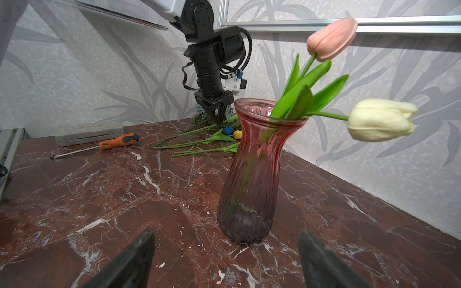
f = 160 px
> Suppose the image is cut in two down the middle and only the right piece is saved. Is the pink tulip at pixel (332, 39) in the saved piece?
Yes
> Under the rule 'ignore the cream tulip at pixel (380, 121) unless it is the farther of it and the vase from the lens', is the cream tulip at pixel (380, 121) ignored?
Yes
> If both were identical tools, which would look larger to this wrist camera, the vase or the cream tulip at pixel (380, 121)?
The cream tulip
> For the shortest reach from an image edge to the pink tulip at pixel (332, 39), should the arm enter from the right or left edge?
Right
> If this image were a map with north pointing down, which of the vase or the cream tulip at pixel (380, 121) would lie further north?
The vase
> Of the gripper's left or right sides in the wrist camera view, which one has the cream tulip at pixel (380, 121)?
Right
